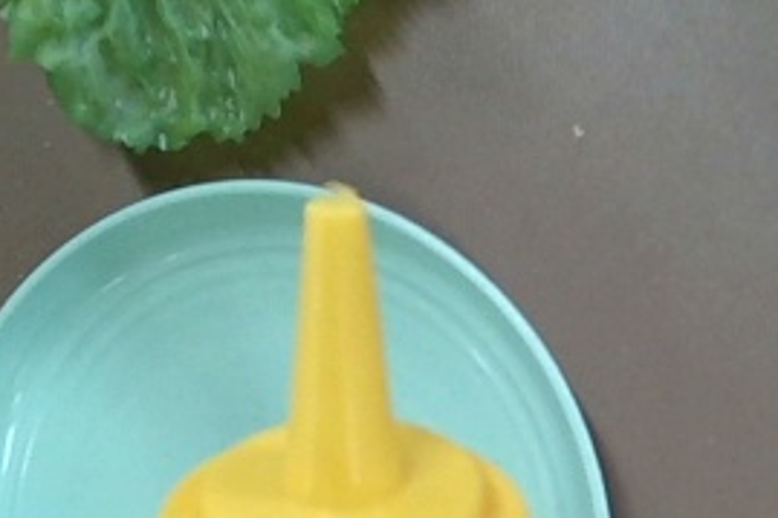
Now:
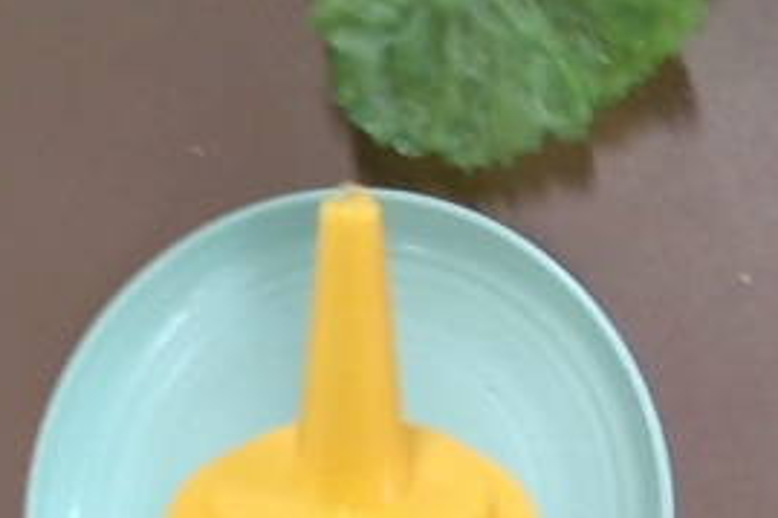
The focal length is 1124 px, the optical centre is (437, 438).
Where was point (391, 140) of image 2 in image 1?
[149, 139]
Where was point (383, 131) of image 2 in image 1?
[136, 134]
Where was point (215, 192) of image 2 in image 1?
[13, 267]
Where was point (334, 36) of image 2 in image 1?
[40, 55]
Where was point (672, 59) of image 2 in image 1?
out of view
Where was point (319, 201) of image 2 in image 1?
[101, 234]
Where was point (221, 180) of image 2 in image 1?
[14, 252]
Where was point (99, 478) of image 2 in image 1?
out of view
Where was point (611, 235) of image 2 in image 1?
[421, 144]
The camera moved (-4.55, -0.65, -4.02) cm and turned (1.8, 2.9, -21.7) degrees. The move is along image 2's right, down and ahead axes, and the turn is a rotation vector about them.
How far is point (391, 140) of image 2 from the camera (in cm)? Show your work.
In image 1: (149, 139)
Lens distortion: small
With the camera's turn undone = (149, 139) rotated by (-1.8, -2.9, 21.7) degrees = (217, 77)
Parallax in x = 217 − 391 = -174 px
Pixels from centre = 217 − 437 = -220 px
Depth = (focal length × move right − pixels from centre × move ahead) ÷ parallax = (1124 × (-4.55) − (-220) × (-4.02)) ÷ (-174) = (-5114.2 − 884.4) ÷ (-174) = -5998.6 ÷ (-174) = 34.5 cm
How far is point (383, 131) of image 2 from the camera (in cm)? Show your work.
In image 1: (136, 134)
Lens distortion: small
With the camera's turn undone = (136, 134) rotated by (-1.8, -2.9, 21.7) degrees = (207, 67)
Parallax in x = 207 − 383 = -176 px
Pixels from centre = 207 − 437 = -230 px
Depth = (focal length × move right − pixels from centre × move ahead) ÷ parallax = (1124 × (-4.55) − (-230) × (-4.02)) ÷ (-176) = (-5114.2 − 924.6) ÷ (-176) = -6038.8 ÷ (-176) = 34.3 cm
